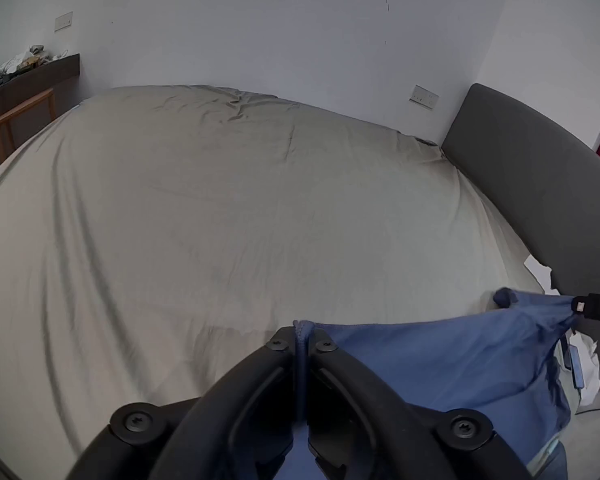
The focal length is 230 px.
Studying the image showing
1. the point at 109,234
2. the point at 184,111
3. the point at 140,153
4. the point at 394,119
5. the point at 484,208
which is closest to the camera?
the point at 109,234

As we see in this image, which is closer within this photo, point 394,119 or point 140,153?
point 140,153

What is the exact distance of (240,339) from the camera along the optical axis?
0.815ft

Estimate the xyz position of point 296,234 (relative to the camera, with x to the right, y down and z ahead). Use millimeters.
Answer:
(-5, -8, 387)

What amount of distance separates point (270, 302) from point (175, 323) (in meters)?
0.12

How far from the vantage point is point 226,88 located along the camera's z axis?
3.077 ft

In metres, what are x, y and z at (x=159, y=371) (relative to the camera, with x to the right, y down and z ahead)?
(-0.152, 0.144, 0.195)

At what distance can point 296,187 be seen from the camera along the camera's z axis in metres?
0.48

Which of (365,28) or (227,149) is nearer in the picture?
(227,149)

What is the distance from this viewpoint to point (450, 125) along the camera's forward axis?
109.1 cm

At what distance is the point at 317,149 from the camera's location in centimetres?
64.9

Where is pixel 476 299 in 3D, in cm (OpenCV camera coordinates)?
(36.9, 13.1, 38.2)

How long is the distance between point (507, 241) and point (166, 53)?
1698mm

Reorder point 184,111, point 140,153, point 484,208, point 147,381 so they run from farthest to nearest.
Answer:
point 484,208 > point 184,111 > point 140,153 > point 147,381

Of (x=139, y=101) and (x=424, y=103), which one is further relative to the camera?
(x=424, y=103)

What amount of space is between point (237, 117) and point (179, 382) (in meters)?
0.77

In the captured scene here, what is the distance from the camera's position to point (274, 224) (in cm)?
39.1

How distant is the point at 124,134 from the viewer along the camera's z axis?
0.48 metres

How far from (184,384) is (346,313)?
0.22 meters

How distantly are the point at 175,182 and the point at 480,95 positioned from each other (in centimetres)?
143.9

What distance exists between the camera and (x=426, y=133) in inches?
45.28

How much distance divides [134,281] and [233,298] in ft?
0.45

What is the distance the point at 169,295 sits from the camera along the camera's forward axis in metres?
0.26
